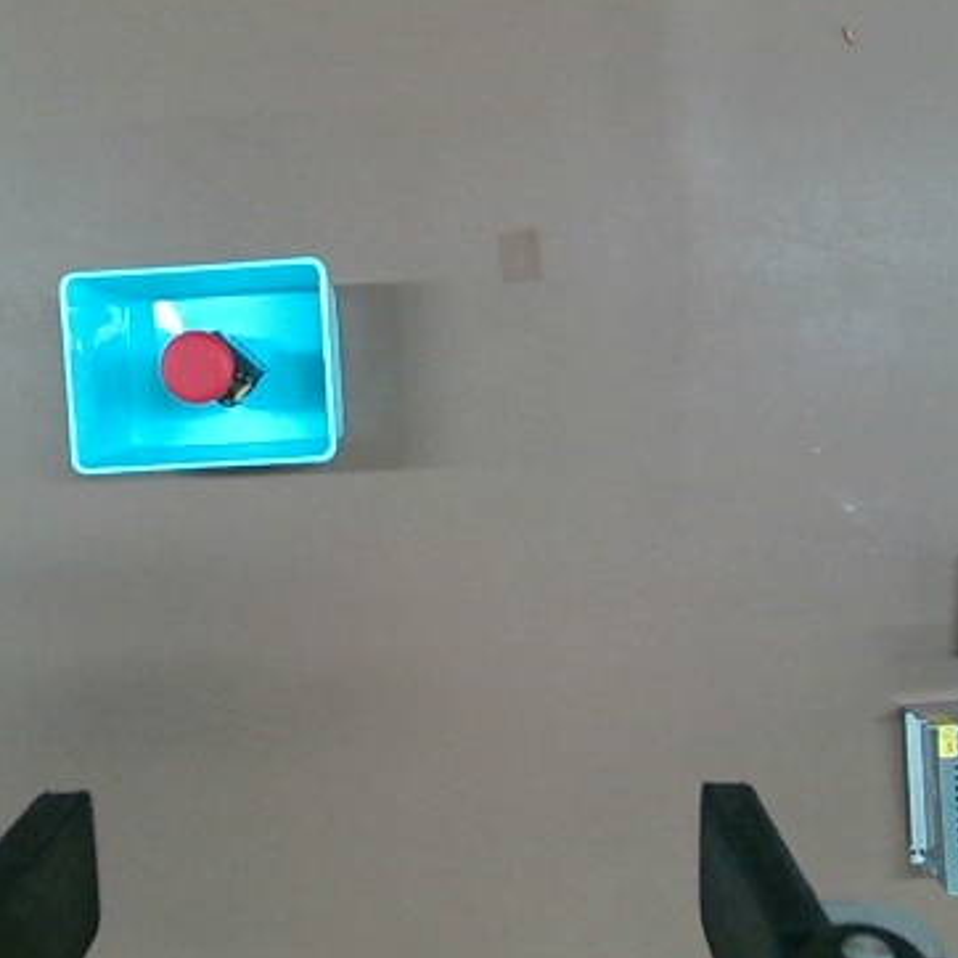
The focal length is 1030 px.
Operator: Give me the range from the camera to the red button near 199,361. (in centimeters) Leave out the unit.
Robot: 53.5
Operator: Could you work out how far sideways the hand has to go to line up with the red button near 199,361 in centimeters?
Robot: left by 13.1
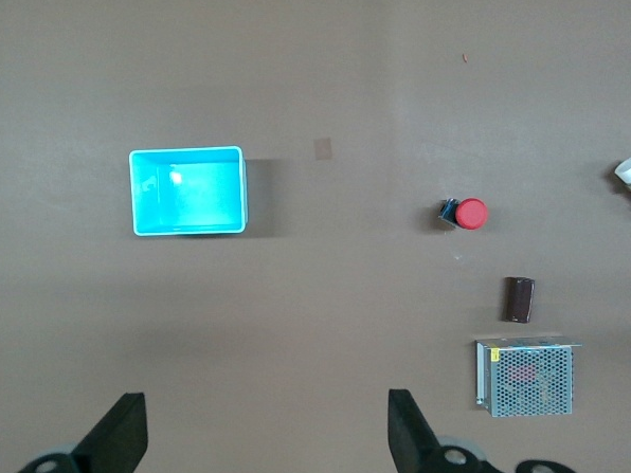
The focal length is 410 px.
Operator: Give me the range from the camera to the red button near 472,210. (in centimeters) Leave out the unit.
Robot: 50.1
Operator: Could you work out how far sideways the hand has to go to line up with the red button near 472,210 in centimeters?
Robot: right by 22.7
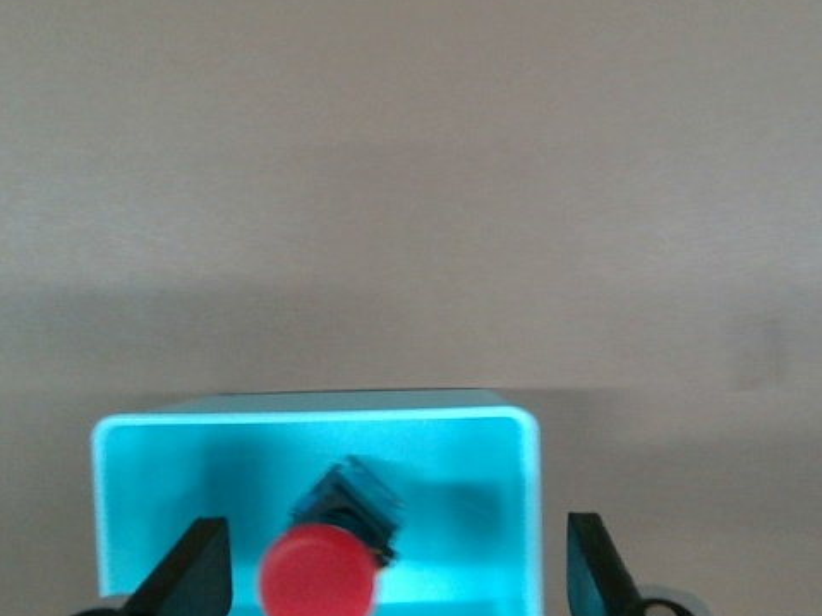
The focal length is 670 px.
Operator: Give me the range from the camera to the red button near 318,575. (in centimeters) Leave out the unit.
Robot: 20.5
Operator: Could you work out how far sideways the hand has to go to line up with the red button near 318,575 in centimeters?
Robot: left by 2.8
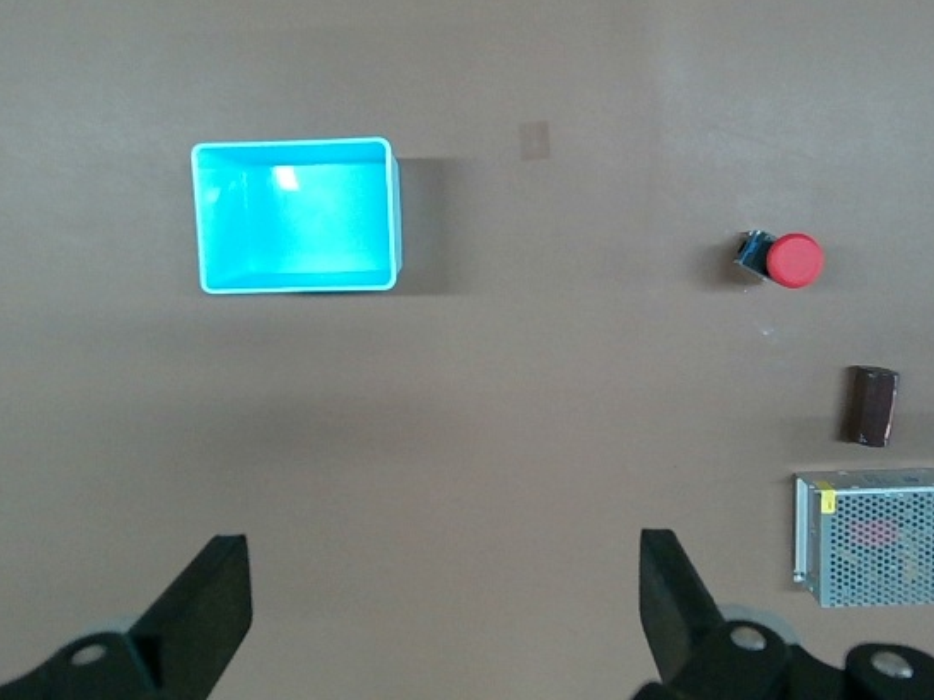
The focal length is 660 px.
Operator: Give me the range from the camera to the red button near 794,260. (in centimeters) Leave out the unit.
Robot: 45.9
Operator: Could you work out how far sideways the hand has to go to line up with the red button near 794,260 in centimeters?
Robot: right by 22.2
